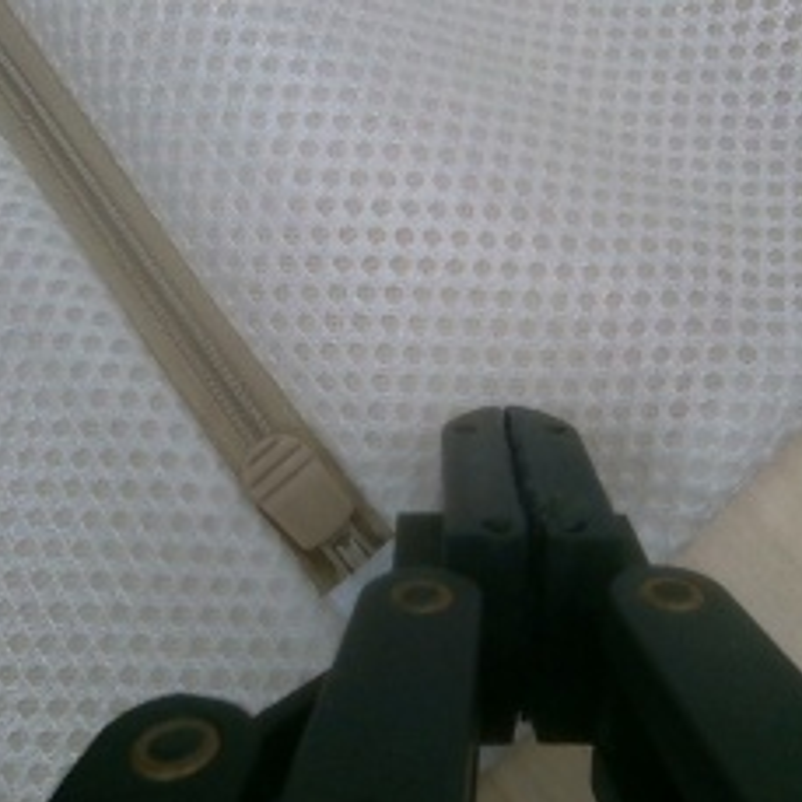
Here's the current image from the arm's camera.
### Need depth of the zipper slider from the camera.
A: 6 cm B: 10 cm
B

